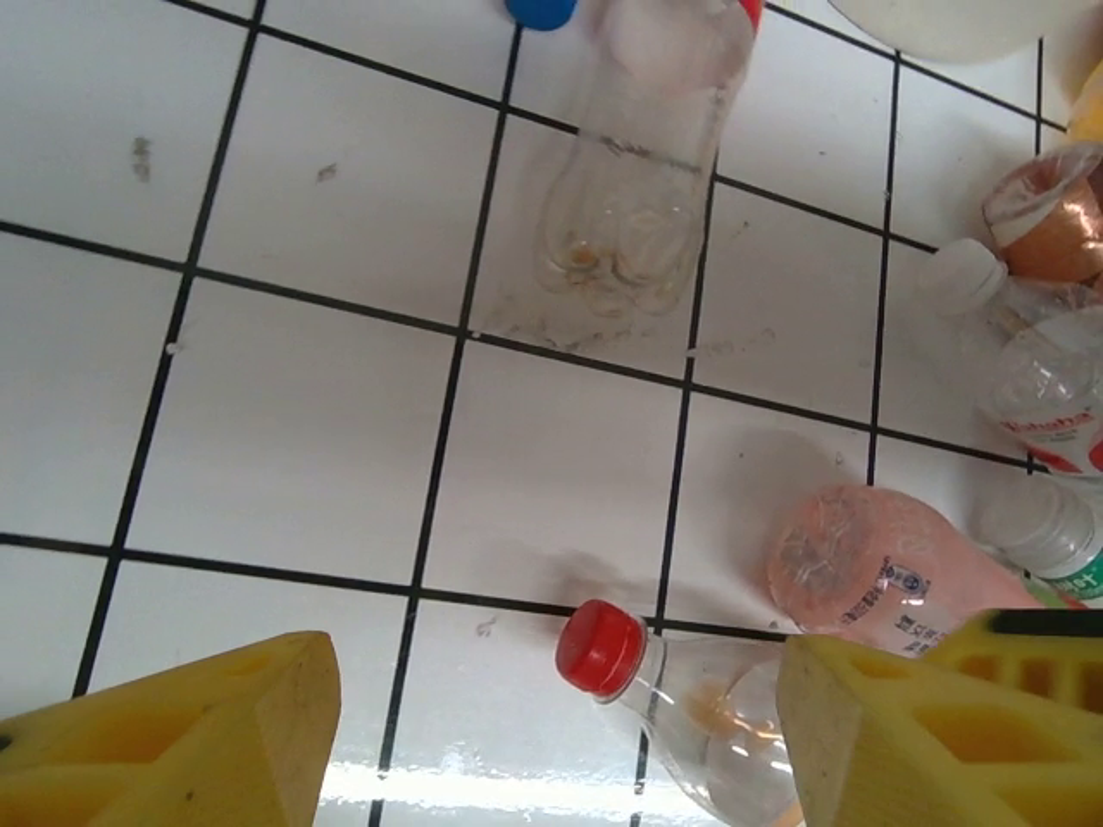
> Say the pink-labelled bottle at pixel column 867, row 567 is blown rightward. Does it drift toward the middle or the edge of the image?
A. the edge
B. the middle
A.
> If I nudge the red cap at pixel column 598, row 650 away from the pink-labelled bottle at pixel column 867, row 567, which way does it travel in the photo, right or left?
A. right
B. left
B.
